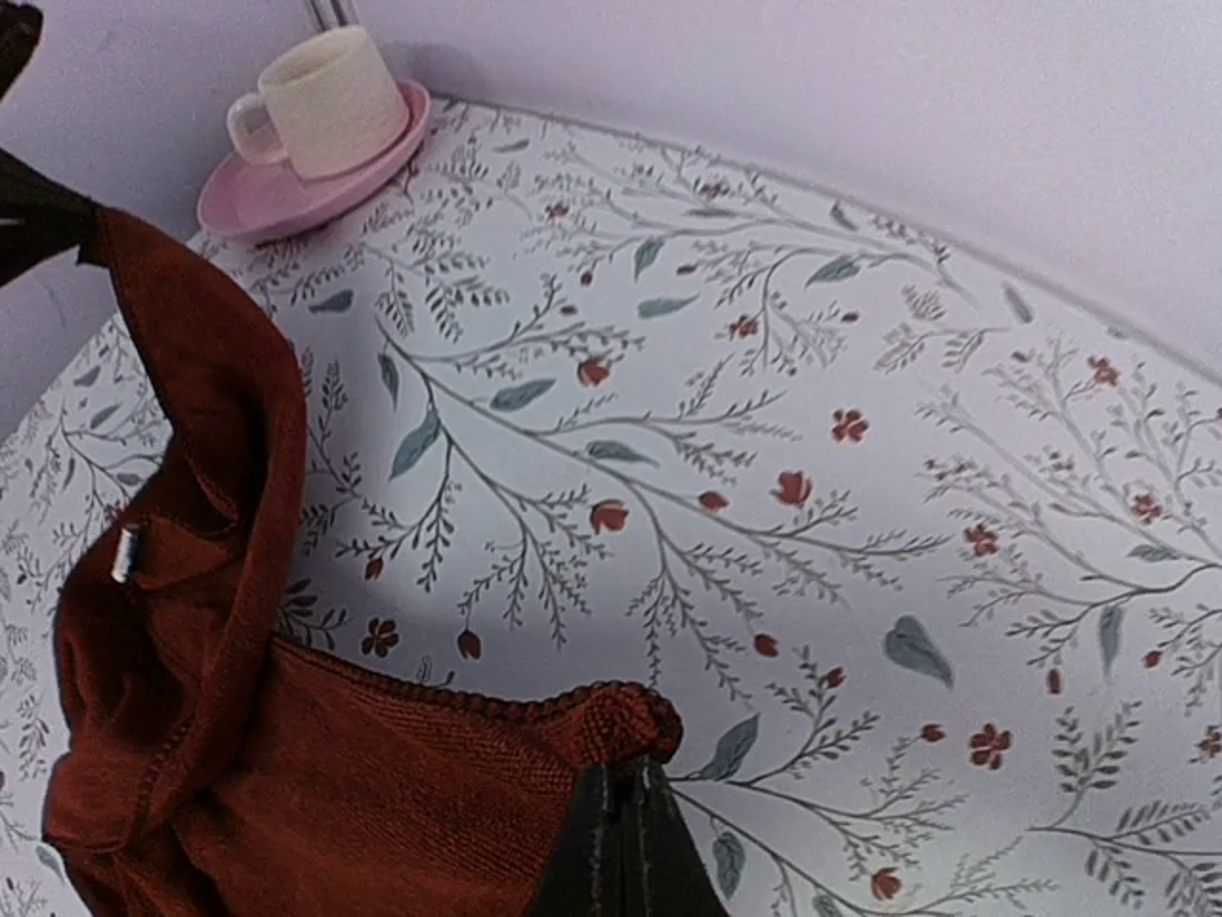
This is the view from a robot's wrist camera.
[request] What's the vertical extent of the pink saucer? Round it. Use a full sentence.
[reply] As it sits, the pink saucer is 3 cm tall.
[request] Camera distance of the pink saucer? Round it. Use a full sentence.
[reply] The depth at the pink saucer is 44 cm.
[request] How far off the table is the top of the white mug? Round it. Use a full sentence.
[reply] The top of the white mug is 9 cm above the table.
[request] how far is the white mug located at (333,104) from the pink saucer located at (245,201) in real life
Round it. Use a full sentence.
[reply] The 3D distance between the pink saucer located at (245,201) and the white mug located at (333,104) comes to 12 cm.
